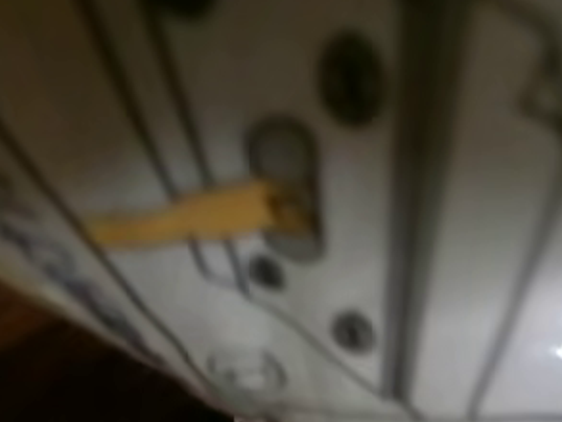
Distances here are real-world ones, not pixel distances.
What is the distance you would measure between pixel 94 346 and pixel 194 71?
0.107 ft

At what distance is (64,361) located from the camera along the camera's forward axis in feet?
0.211

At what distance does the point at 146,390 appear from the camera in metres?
0.075

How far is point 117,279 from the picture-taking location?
2.40 inches

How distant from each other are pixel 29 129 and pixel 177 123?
1.2 cm

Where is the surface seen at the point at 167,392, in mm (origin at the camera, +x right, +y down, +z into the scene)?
(-14, 23, 78)

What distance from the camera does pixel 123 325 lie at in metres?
0.066

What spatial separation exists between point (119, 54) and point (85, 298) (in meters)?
0.026

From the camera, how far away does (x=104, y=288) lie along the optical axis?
0.061m

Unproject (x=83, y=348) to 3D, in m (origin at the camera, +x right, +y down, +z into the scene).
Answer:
(-0.021, 0.015, 0.065)

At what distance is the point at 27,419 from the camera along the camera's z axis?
65 mm

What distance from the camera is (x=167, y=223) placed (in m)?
0.059

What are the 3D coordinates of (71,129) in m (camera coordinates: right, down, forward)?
(-0.017, -0.007, 0.050)

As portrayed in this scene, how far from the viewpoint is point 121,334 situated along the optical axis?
0.219 feet

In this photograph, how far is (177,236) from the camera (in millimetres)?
60
